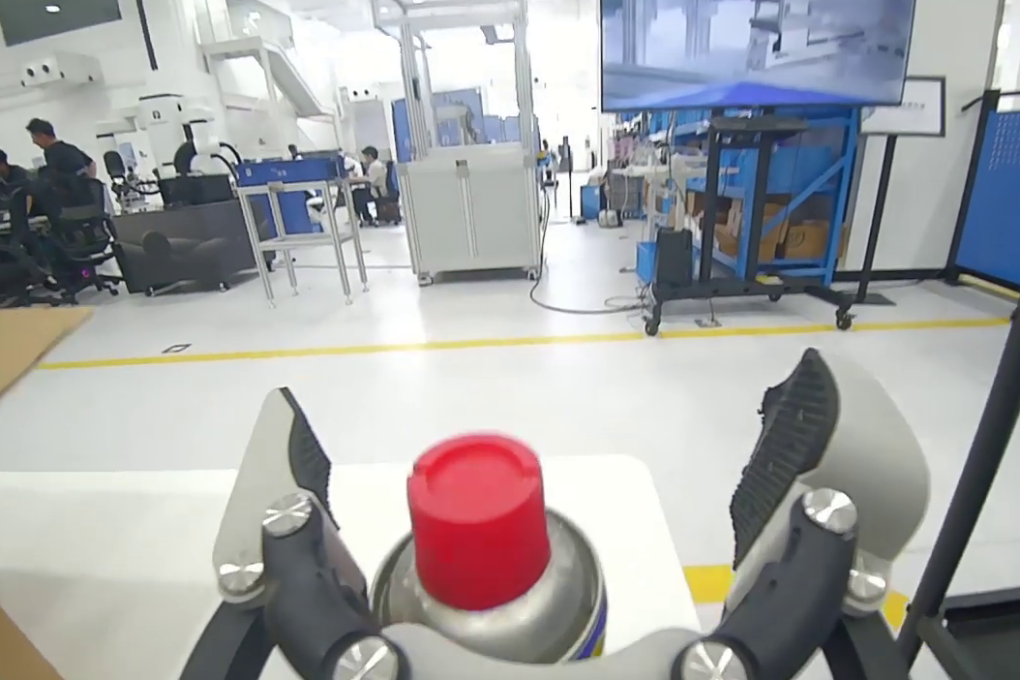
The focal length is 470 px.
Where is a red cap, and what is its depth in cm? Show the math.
Pixel: (474, 492)
Edge pixels: (468, 435), (489, 607)
Size in the image = sqrt((489 - 468)**2 + (607 - 435)**2) = 173 px
True size ~ 4.2 cm
Depth = focal length * true size / size in the image = 470 * 4.2 / 173 = 11.4 cm
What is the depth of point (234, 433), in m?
1.68
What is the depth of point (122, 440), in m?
1.66
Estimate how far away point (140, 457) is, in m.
1.55
